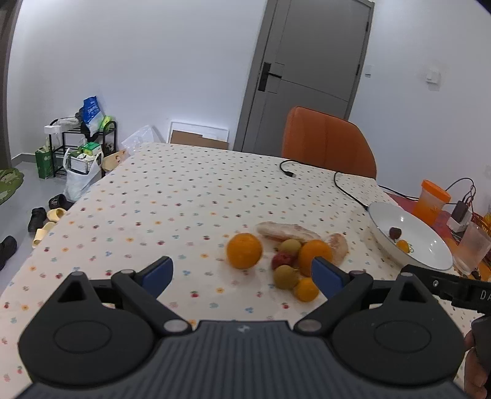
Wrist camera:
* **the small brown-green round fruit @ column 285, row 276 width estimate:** 2.5 cm
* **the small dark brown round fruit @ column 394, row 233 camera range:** 35.5 cm
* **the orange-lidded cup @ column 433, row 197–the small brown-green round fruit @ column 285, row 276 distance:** 52.4 cm
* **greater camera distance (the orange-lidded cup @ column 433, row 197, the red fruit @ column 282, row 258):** The orange-lidded cup
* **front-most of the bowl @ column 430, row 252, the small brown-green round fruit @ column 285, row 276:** The small brown-green round fruit
